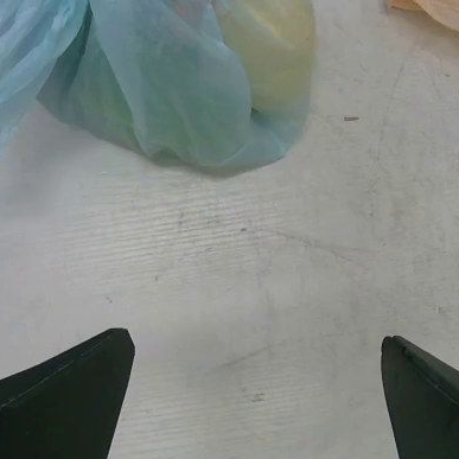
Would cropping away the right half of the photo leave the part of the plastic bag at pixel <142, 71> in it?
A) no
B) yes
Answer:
B
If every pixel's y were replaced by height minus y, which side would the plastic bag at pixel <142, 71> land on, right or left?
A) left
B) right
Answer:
A
